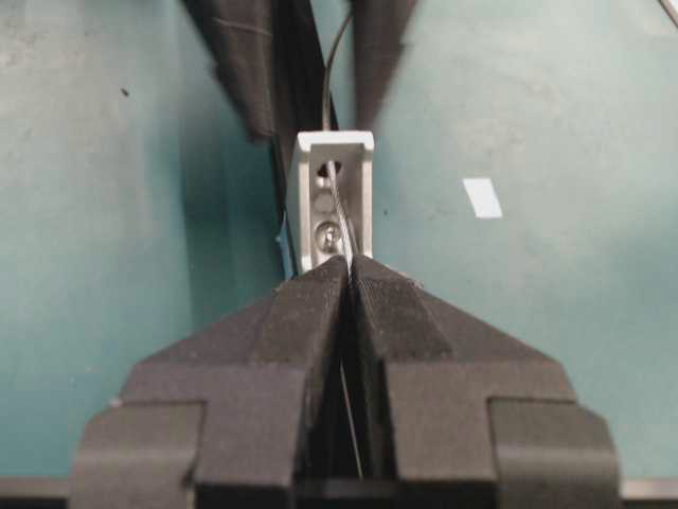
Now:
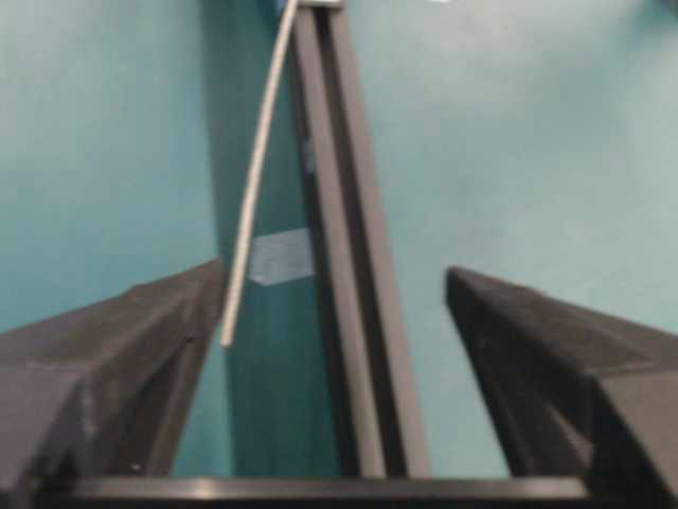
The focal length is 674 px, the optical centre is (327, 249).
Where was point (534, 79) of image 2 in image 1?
[627, 309]
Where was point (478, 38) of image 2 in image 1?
[547, 261]
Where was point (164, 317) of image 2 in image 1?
on the gripper
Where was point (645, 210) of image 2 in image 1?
out of view
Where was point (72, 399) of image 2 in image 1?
on the gripper
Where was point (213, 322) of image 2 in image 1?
moved
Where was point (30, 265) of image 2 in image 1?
out of view
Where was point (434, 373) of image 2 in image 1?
out of view
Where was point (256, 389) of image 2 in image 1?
out of view
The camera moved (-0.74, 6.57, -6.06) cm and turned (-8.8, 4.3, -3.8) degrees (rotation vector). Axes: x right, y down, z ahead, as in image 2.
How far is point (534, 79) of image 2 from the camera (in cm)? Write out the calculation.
Same point in image 1: (627, 309)
Lens distortion: small
Without the rotation = (627, 309) rotated by (8.8, -4.3, 3.8) degrees = (566, 223)
Parallax in y = 223 - 79 = 144 px
Pixels from centre = 223 - 249 = -26 px
Depth = (focal length · move down - pixels from centre · move ahead) / parallax = (674 · 6.57 - (-26) · (-6.06)) / 144 = (4428.18 - 157.56) / 144 = 4270.62 / 144 = 29.7 cm
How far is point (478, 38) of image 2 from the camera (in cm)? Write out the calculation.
Same point in image 1: (547, 261)
Lens distortion: small
Without the rotation = (547, 261) rotated by (8.8, -4.3, 3.8) degrees = (496, 171)
Parallax in y = 171 - 38 = 133 px
Pixels from centre = 171 - 249 = -78 px
Depth = (focal length · move down - pixels from centre · move ahead) / parallax = (674 · 6.57 - (-78) · (-6.06)) / 133 = (4428.18 - 472.68) / 133 = 3955.5 / 133 = 29.7 cm
